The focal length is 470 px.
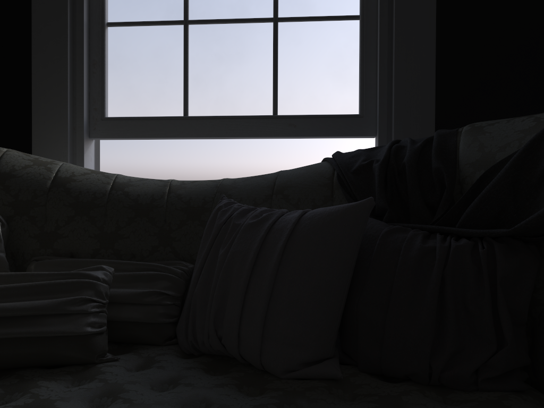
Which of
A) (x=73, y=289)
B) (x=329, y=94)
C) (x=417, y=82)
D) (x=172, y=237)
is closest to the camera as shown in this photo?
(x=73, y=289)

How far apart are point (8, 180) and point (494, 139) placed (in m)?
1.58

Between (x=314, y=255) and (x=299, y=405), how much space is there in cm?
35

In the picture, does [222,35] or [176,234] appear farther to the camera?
[222,35]

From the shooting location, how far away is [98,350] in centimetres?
119

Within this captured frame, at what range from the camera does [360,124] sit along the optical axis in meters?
2.16

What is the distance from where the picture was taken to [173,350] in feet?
4.35

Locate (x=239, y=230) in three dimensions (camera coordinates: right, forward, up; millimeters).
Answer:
(-91, 1305, -47)

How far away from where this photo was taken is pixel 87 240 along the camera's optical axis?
1582 mm

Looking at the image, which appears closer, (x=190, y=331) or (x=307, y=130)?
(x=190, y=331)

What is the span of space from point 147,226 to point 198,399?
738 millimetres

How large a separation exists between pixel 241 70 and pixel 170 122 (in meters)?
0.42

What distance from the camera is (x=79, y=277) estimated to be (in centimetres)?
128

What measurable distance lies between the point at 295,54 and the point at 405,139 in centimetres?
85

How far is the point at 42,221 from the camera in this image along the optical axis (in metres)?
1.62

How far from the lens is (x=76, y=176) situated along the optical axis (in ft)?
5.62

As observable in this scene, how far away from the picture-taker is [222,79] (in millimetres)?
2236

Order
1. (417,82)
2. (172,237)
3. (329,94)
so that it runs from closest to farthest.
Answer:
(172,237) < (417,82) < (329,94)

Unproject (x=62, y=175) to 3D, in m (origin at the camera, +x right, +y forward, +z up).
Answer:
(-0.76, 1.70, 0.14)

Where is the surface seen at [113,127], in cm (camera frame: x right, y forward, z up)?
(-76, 226, 41)

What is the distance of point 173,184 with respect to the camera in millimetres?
1728

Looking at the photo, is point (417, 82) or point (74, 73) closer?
point (417, 82)

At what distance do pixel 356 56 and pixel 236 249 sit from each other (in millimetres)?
1336
